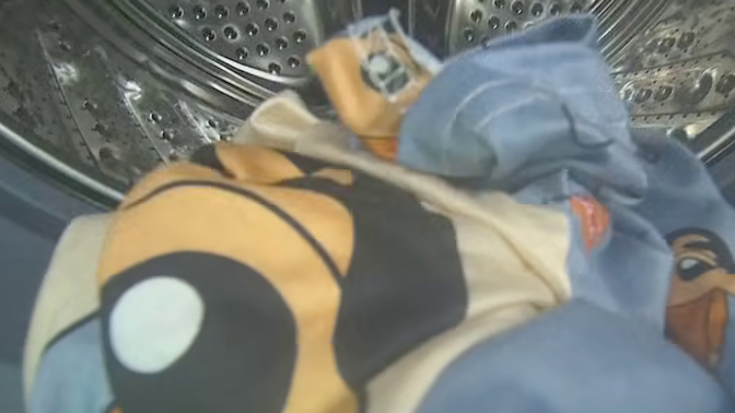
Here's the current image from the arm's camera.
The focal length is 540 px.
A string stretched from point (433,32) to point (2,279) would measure 36 centimeters.
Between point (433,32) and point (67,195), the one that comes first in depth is point (67,195).
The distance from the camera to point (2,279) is 16 centimeters.
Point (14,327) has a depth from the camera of 15 centimeters.
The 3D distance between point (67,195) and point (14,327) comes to 6 centimeters.
